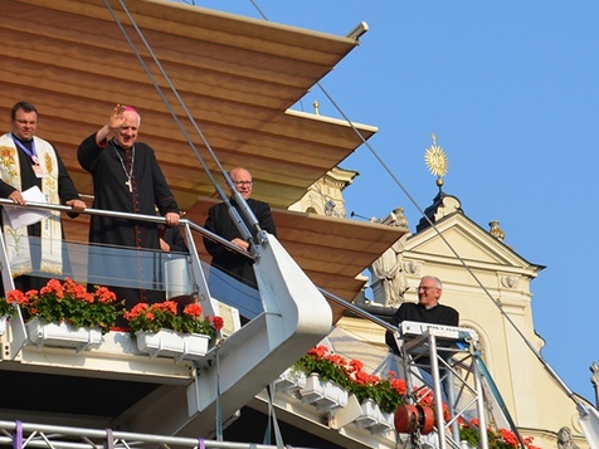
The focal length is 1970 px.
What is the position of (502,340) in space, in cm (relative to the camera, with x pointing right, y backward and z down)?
(368, -3573, 210)

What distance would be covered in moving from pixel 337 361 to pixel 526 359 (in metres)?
19.0

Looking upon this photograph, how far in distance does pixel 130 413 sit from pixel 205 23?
4.48 m

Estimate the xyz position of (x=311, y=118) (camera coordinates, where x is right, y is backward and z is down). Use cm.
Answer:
(13, -2207, -118)

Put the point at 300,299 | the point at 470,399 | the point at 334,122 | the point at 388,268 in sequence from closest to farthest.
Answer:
the point at 300,299 → the point at 470,399 → the point at 334,122 → the point at 388,268

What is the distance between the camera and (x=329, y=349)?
56.6 feet

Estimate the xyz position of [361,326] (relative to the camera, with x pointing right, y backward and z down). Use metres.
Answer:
(1.03, -32.49, 1.68)

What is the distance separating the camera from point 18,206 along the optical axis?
15.5 metres

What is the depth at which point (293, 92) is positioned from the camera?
68.6 feet

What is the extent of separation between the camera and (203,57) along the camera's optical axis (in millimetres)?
20139

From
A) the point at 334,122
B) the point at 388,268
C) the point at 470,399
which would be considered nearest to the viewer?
the point at 470,399

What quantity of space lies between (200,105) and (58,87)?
1572 millimetres

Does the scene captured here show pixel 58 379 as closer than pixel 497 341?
Yes

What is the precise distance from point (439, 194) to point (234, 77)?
17298 mm

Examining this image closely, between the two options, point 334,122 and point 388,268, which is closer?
point 334,122

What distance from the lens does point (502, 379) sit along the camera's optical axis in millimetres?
35260

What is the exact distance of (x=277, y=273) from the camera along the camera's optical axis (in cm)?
1499

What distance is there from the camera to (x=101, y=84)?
20528 millimetres

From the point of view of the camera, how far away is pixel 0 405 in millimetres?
16616

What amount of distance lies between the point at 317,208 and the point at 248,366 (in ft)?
61.3

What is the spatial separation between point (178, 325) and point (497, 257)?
71.4 ft

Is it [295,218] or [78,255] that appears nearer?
[78,255]

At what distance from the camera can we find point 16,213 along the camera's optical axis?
1557cm
